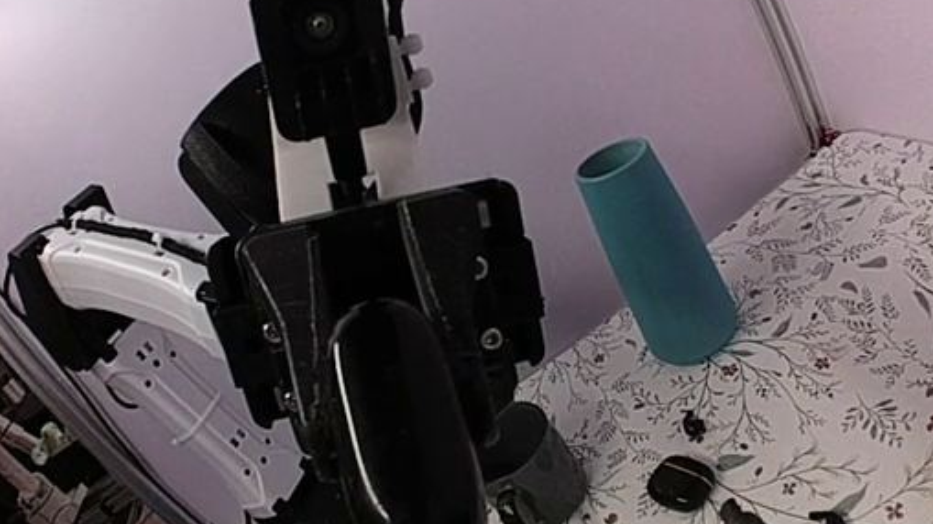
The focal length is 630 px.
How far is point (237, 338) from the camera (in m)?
0.177
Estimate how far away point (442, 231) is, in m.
0.161
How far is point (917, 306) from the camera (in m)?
0.475
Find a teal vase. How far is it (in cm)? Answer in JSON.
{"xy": [682, 305], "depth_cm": 55.6}
